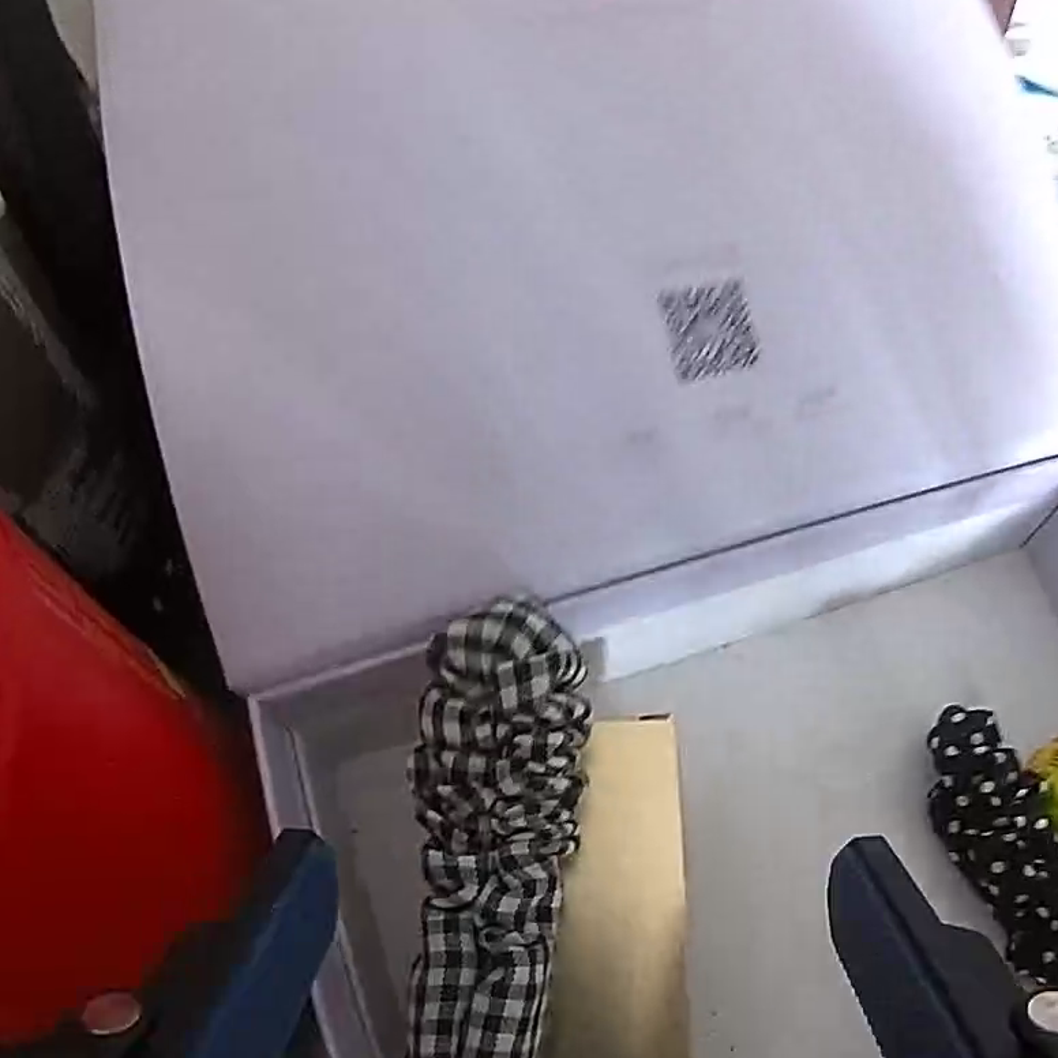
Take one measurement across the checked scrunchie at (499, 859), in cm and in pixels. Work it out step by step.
True span ≈ 2.6 cm
Edges: (420, 863), (565, 876)
Span in the image = √((565 − 420)² + (876 − 863)²) = 146 px
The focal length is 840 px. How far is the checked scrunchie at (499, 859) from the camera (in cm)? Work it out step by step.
Depth = focal length × true span / span in the image = 840 × 2.6 / 146 = 15.0 cm
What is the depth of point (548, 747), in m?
0.143
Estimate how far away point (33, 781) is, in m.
0.092
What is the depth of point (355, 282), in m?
0.149
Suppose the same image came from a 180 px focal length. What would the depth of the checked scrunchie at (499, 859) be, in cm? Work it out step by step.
Depth = focal length × true span / span in the image = 180 × 2.6 / 146 = 3.2 cm
